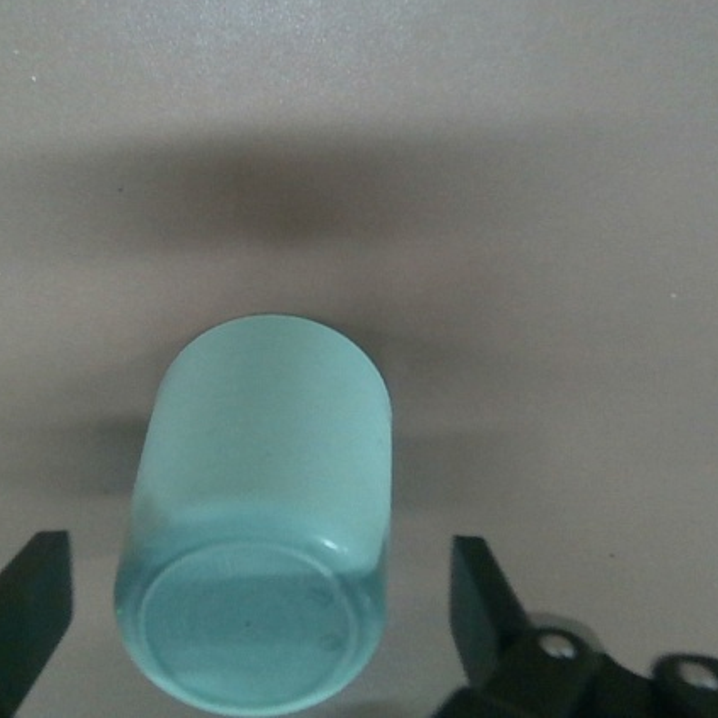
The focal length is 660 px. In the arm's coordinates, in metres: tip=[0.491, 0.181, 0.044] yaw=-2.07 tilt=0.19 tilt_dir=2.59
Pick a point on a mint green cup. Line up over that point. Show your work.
Mint green cup: pixel (252, 581)
Spot straight below the gripper: (268, 552)
Offset right in the picture ≈ 0.000 m
Offset up in the picture ≈ 0.019 m, ignoring height (the point only appears below the landing spot because of the viewpoint)
Picture right, in the arm's axes = (cos(yaw), sin(yaw)) = (cos(-2.07), sin(-2.07)) = (-0.479, -0.878)
Picture up, in the arm's axes = (-sin(yaw), cos(yaw)) = (0.878, -0.479)
Move = offset right × picture right + offset up × picture up = 0.000 × (-0.479, -0.878) + 0.019 × (0.878, -0.479) = (0.017, -0.009) m
Goal = tip + move = (0.491, 0.181) + (0.017, -0.009) = (0.508, 0.172) m
Distance to move = √(0.017² + (-0.009)²) = 0.019 m
Lined up to begin with (within 0.02 m)? 0.019 < 0.02, so yes
